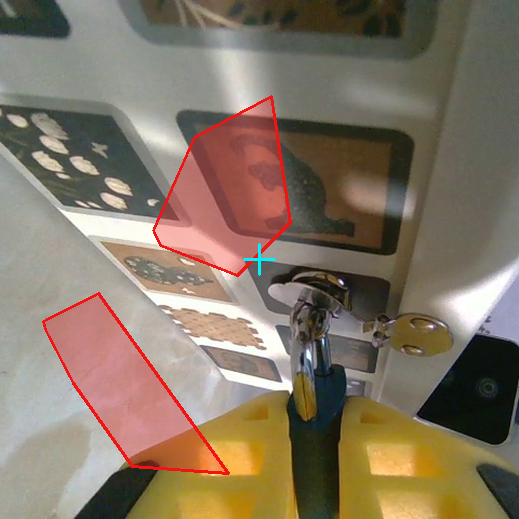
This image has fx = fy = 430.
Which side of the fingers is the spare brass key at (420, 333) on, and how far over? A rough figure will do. Right: 2 cm.
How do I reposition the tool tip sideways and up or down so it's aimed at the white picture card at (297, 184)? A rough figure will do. Left: 0 cm, up: 6 cm.
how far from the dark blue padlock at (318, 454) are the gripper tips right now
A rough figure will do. About 1 cm.
